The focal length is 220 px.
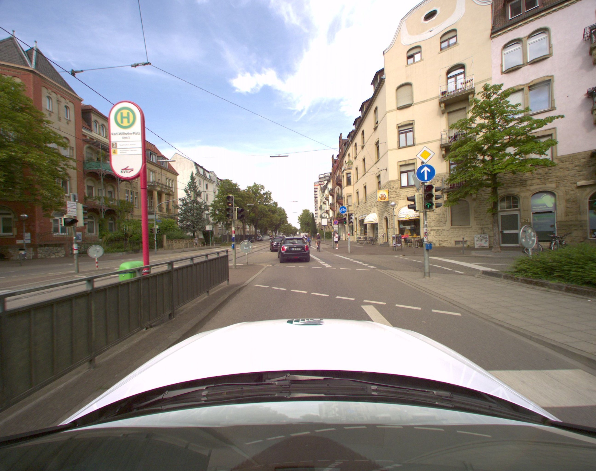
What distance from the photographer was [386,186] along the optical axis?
2073cm

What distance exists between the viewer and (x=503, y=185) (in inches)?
617

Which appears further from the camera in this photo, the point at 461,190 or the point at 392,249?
the point at 392,249

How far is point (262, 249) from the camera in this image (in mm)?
24381

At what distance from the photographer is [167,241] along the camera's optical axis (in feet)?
97.8

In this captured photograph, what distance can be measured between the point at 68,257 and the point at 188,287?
84.2 ft

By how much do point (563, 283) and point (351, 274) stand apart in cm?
530

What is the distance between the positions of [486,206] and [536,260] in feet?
41.9

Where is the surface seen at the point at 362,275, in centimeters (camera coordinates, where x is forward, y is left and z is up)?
(814, -221, -149)

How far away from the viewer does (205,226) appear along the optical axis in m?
38.0

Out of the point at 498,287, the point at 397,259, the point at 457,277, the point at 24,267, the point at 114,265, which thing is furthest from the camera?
the point at 24,267

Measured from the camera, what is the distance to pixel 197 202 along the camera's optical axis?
3836 centimetres

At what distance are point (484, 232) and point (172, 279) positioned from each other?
1999 cm

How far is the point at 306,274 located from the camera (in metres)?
8.40

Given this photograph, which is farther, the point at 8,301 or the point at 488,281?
the point at 488,281

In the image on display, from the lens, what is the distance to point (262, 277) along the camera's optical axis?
820cm

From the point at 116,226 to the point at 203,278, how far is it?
106ft

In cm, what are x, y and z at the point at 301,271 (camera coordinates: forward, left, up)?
(925, 4, -152)

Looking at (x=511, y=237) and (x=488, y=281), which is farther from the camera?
(x=511, y=237)

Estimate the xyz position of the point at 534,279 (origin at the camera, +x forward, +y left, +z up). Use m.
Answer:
(5.69, -5.92, -1.14)

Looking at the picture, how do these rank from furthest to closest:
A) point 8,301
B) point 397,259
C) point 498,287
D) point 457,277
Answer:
point 397,259 > point 457,277 > point 498,287 > point 8,301

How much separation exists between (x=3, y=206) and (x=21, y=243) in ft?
11.0

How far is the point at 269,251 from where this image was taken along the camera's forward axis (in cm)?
2163
